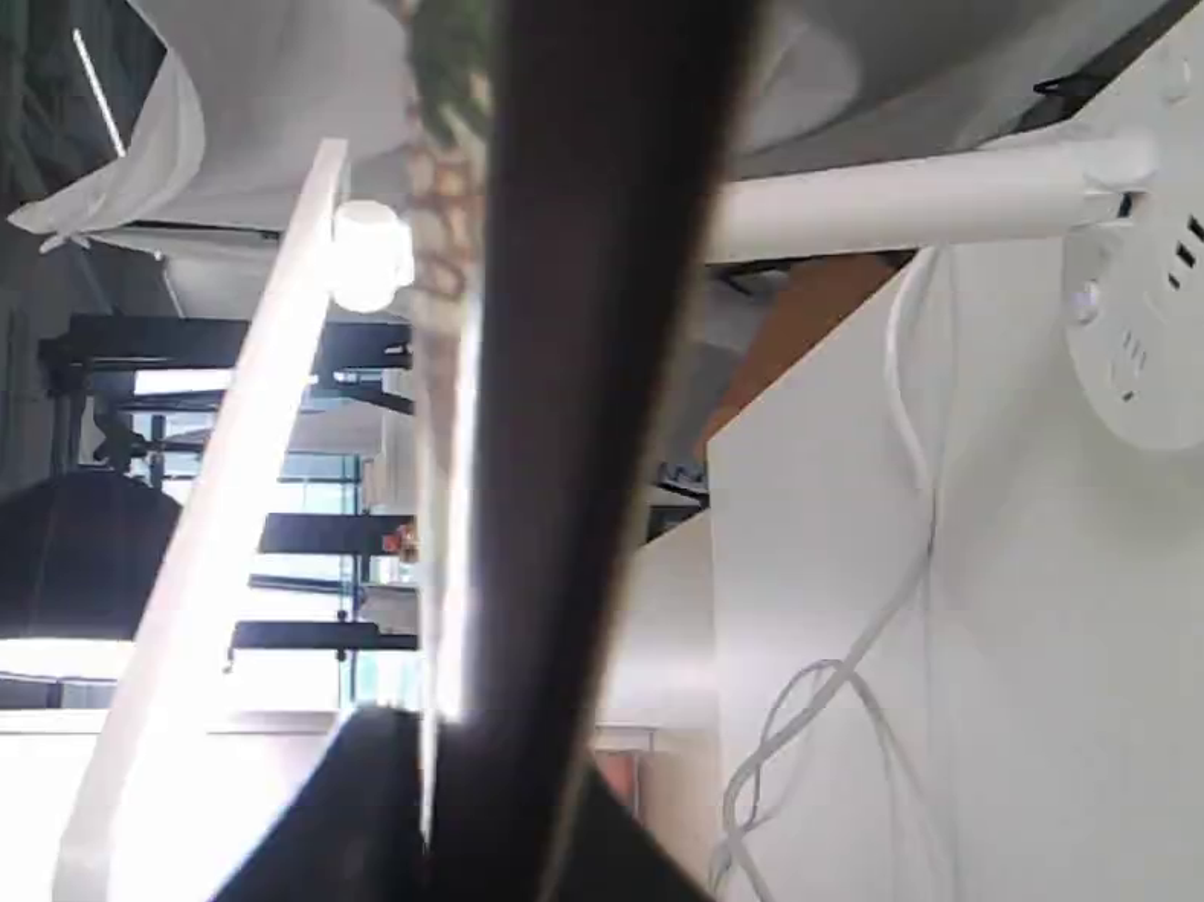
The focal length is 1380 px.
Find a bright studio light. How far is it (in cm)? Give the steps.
Location: (371, 261)
Endpoints: (372, 202), (372, 312)
Size in pixels = 312 − 202 = 110 px
Actual size ≈ 3.3 cm
Depth = focal length × actual size / size in pixels = 1380 × 3.3 / 110 = 41.4 cm
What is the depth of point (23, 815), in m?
3.530
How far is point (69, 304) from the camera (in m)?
6.014
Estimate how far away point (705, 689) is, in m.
1.186
